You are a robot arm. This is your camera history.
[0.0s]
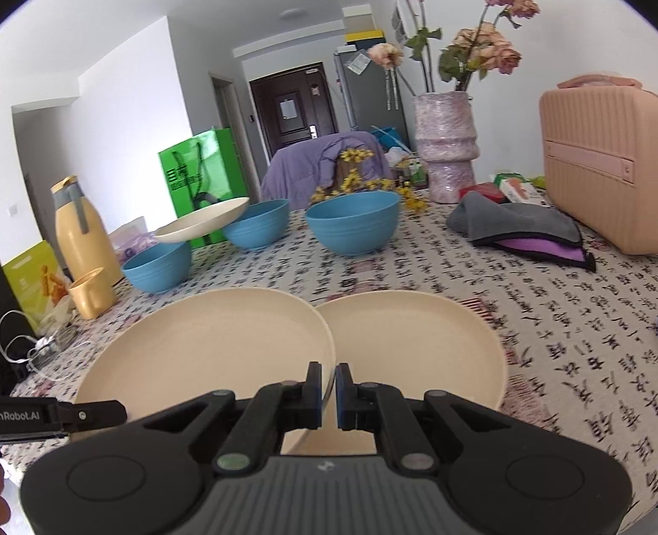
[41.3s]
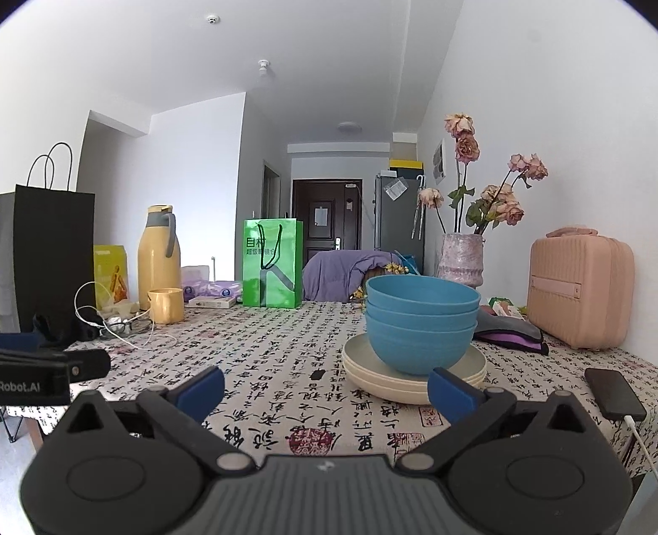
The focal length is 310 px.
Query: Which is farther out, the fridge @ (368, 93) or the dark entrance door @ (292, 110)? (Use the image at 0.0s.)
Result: the dark entrance door
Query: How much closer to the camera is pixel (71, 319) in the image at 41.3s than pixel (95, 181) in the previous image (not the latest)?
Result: 7.4 feet
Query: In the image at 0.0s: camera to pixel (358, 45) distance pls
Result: 8.5 feet
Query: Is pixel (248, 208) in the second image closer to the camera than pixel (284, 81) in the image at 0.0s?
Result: yes
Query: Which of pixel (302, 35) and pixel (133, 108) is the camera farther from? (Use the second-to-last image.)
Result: pixel (302, 35)
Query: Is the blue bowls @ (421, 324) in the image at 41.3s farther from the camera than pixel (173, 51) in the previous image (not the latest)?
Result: no
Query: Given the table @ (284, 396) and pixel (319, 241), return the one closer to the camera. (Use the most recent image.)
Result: the table @ (284, 396)
